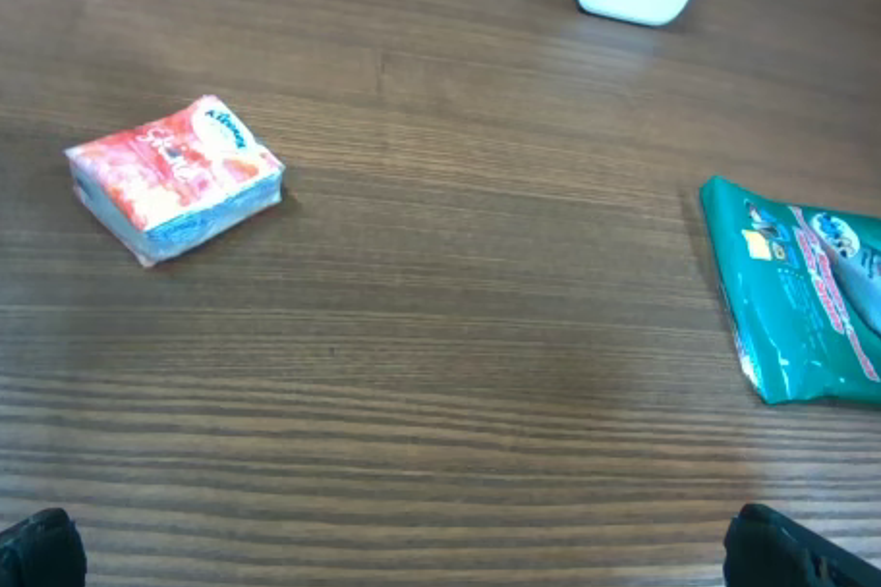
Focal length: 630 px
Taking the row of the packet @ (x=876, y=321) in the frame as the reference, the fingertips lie below it.
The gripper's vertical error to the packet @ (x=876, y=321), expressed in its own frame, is 3 inches down.
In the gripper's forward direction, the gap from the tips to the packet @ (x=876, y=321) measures 9 inches.
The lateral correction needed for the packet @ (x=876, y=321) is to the right.
